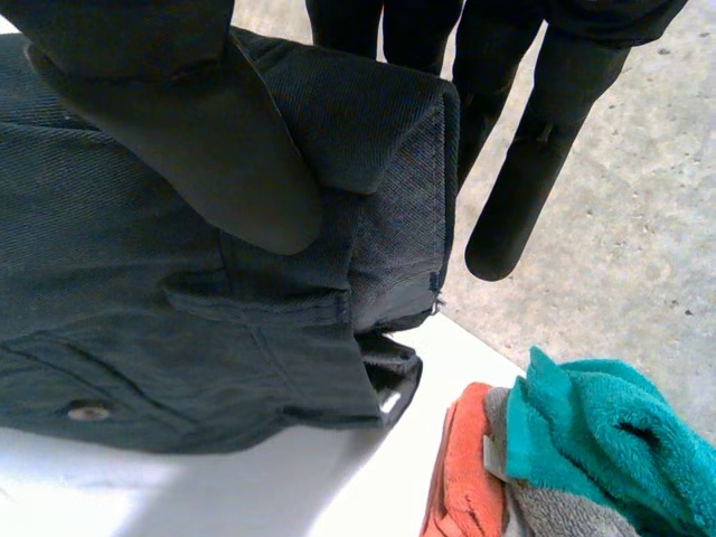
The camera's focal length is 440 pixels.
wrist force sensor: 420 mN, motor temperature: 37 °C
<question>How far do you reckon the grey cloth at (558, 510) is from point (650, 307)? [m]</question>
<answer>0.458 metres</answer>
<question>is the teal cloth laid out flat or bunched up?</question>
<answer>it's bunched up in a loose heap.</answer>
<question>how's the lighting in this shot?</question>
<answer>it's bright, with the white surface looking washed out and the gripper very dark.</answer>
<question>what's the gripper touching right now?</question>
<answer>a dark piece of clothing</answer>
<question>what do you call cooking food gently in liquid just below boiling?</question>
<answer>simmering</answer>
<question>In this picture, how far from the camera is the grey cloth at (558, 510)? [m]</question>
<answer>0.264 metres</answer>
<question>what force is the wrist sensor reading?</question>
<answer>420 mN</answer>
